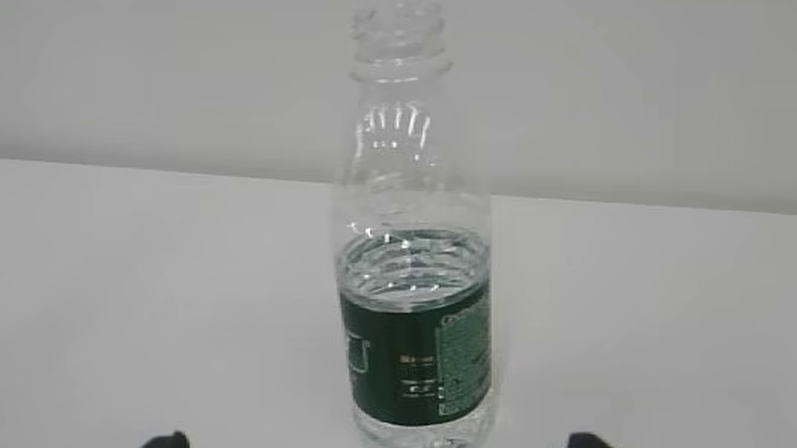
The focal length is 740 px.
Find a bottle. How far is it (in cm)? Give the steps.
Location: (414, 259)
Edge pixels: (334, 240), (489, 231)
Size in the image = √((489 - 334)² + (240 - 231)²) = 155 px
Actual size ≈ 5.7 cm
Depth = focal length × actual size / size in the image = 740 × 5.7 / 155 = 27.2 cm
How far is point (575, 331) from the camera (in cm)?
37.8
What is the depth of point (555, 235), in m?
0.462
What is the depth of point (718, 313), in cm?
38.0
